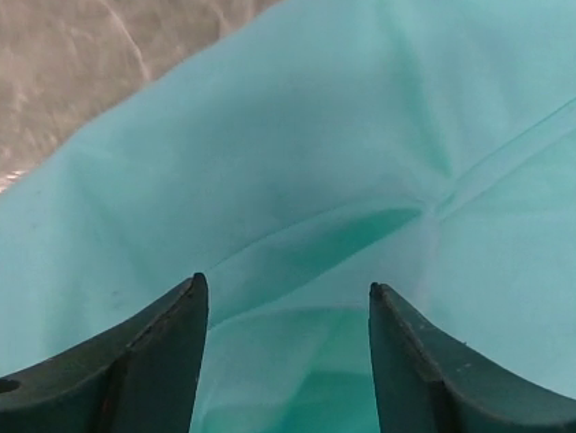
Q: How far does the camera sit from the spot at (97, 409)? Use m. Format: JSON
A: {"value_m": 0.076}
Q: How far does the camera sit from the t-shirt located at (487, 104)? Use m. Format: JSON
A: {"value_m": 0.224}
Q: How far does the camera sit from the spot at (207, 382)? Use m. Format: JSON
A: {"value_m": 0.211}
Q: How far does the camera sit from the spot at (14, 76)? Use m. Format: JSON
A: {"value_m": 0.196}
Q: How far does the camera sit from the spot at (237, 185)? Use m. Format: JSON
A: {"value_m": 0.207}
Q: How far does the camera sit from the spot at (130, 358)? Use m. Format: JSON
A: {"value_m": 0.090}
